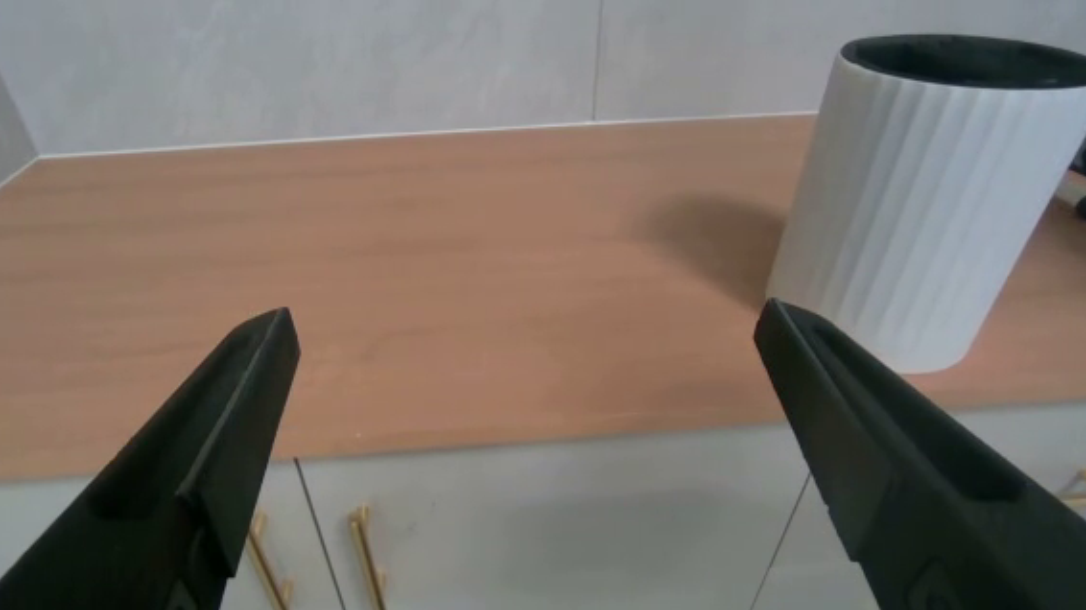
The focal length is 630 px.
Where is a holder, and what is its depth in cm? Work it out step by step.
Position in the image: (931, 192)
Endpoints: (818, 117), (1032, 234)
Size in pixels = √((1032 − 818)² + (234 − 117)²) = 244 px
Actual size ≈ 15.2 cm
Distance = focal length × actual size ÷ size in pixels = 630 × 15.2 ÷ 244 = 39.2 cm
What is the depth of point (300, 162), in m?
0.824
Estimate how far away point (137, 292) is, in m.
0.564
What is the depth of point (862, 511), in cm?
9.5
